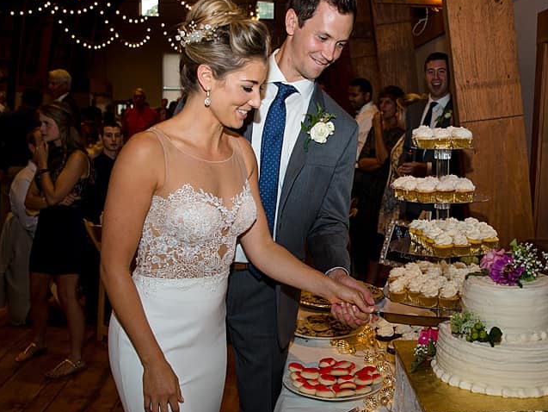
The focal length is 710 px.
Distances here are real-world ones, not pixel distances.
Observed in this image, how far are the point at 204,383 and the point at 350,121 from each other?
1.00 metres

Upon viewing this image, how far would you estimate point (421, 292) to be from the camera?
2.71m

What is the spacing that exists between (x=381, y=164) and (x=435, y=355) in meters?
4.57

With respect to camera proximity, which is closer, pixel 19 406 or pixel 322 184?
pixel 322 184

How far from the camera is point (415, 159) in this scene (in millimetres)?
4436

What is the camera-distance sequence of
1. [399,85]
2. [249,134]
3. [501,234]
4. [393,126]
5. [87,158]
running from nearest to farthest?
[249,134], [501,234], [87,158], [393,126], [399,85]

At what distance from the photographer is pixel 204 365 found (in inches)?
77.7

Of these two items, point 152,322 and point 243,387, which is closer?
point 152,322

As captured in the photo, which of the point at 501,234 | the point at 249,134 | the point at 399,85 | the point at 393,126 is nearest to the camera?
the point at 249,134

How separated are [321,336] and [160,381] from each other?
2.86 ft

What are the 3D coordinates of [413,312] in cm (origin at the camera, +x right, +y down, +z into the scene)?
(54, 41, 272)

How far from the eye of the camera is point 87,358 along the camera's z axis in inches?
189

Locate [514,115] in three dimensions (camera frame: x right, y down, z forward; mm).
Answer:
(1162, -439, 3366)

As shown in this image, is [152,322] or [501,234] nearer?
[152,322]

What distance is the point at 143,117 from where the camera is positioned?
9.75 meters

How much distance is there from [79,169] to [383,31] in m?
5.05

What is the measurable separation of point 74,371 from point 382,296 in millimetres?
2354

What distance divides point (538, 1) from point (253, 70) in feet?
8.45

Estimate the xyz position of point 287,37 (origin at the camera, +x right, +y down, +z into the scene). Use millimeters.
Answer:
(47, -557, 2380)

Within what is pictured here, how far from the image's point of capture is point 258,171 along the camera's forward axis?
89.2 inches

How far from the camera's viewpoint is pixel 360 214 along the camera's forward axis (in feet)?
21.9

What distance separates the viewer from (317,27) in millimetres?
2248

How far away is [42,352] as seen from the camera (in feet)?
16.1
